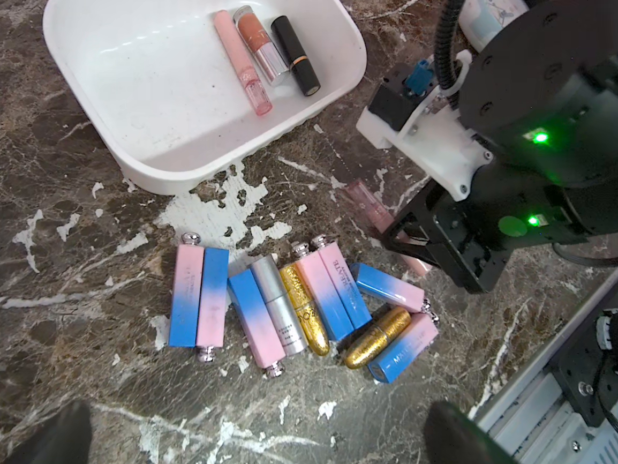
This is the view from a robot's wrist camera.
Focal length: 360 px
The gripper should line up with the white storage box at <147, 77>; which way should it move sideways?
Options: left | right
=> left
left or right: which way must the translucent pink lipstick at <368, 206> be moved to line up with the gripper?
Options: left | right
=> left
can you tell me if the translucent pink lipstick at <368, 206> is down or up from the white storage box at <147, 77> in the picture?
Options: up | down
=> down
